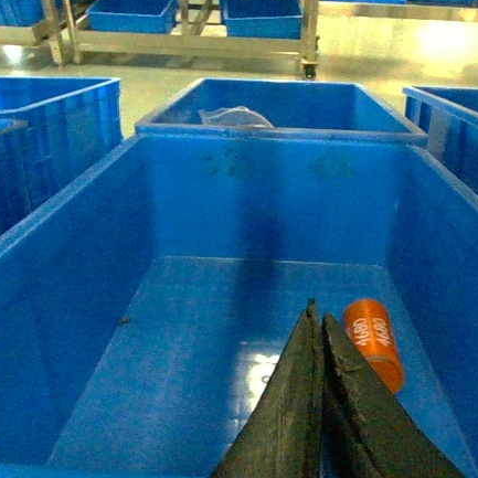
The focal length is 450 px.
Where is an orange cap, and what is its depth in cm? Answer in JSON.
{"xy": [367, 318], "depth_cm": 39.6}
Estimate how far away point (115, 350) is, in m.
0.41
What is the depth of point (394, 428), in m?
0.07
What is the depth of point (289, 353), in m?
0.08
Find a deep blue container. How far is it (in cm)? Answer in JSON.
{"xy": [72, 114], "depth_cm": 73.5}
